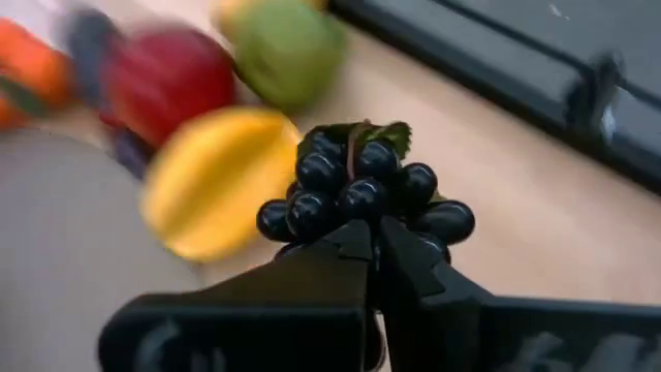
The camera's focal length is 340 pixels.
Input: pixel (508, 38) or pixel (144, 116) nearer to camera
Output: Pixel (144, 116)
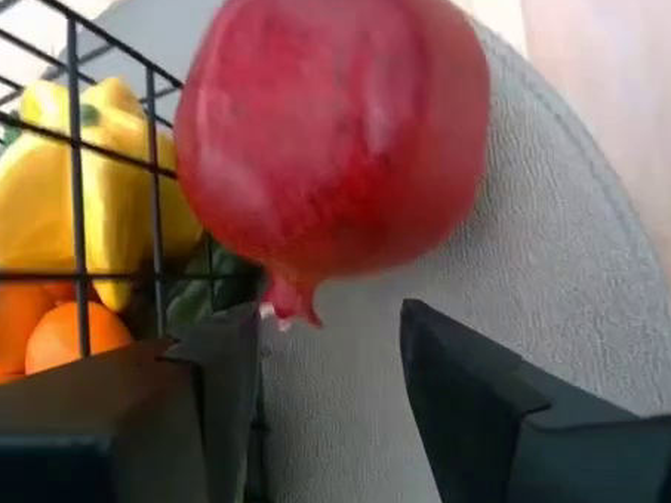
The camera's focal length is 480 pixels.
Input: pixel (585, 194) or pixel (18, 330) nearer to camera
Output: Pixel (585, 194)
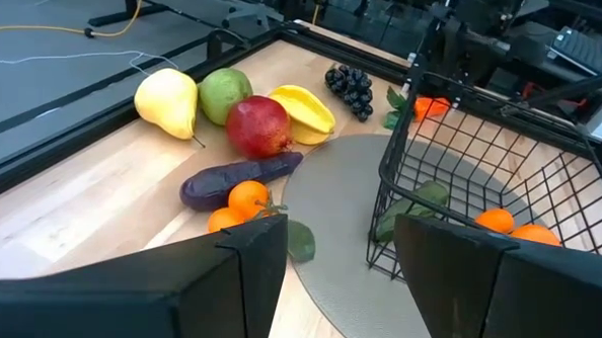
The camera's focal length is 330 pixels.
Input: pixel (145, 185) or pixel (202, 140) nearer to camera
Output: Pixel (145, 185)
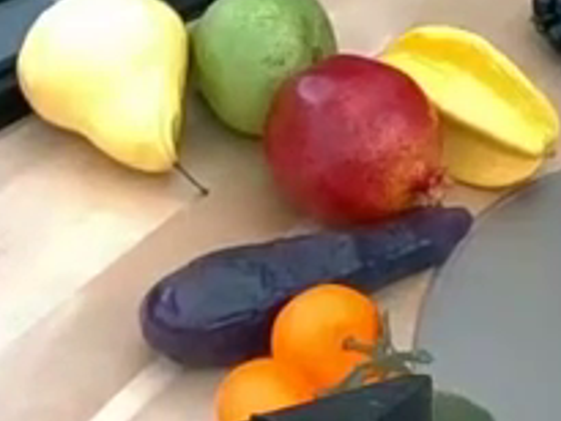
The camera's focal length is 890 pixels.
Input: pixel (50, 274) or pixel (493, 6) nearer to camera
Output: Pixel (50, 274)
